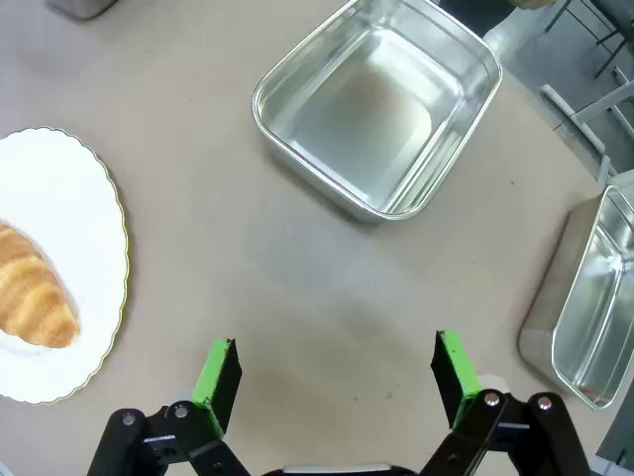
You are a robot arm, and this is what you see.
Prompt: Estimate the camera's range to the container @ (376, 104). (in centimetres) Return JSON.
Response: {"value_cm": 27.3}

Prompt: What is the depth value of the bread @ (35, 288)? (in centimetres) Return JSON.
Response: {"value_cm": 18.7}

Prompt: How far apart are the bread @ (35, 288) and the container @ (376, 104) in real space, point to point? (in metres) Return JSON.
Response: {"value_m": 0.291}

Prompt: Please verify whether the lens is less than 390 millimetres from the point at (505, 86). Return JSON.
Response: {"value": true}

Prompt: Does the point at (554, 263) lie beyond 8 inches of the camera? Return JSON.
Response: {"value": true}

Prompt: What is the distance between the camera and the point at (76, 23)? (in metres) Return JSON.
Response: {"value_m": 0.247}

